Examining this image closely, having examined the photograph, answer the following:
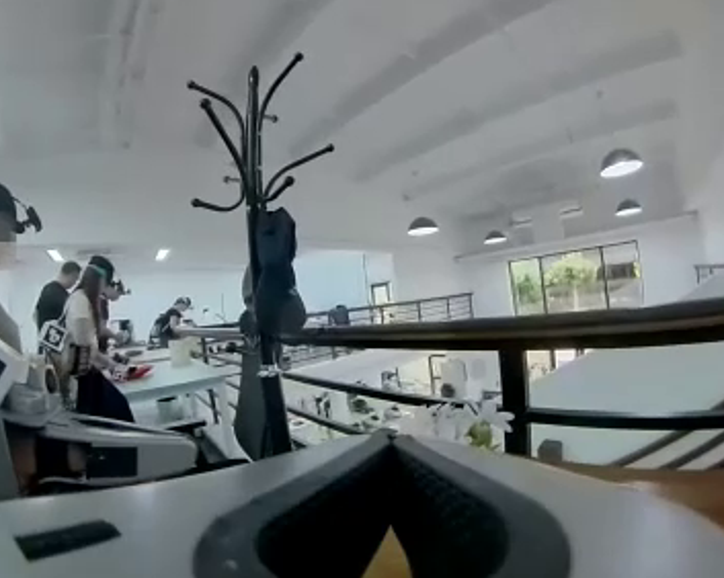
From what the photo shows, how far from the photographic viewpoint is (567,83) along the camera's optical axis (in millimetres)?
2794

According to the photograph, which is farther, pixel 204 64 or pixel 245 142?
pixel 204 64

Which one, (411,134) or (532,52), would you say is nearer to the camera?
(532,52)

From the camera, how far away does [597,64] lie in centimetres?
240.0

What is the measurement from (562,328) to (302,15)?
3.129 meters

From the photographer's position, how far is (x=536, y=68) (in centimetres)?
272.6

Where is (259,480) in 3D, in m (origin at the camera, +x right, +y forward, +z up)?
(-0.028, 0.073, -0.050)

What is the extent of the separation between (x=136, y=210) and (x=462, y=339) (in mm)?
4975

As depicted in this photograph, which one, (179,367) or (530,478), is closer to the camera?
(530,478)

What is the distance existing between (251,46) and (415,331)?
3.193 metres

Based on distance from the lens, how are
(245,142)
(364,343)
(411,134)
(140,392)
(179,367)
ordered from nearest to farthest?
(245,142)
(364,343)
(140,392)
(179,367)
(411,134)

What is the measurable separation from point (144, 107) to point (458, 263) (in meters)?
5.809

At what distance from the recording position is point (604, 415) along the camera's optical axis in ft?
1.685

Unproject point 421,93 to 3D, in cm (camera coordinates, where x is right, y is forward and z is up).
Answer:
(69.7, 337.6, 242.0)

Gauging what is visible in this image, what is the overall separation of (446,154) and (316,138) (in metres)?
2.013

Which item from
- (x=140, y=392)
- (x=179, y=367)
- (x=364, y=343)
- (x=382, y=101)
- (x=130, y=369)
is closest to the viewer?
(x=364, y=343)

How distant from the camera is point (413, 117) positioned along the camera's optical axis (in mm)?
3842

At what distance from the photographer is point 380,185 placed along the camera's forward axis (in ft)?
17.863

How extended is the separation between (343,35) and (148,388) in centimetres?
331.0

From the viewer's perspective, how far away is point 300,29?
2.292 m

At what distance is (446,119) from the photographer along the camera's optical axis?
383.3 cm

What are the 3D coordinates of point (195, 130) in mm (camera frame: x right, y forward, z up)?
(-2166, 3508, 2025)

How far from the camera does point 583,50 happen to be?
2293 mm
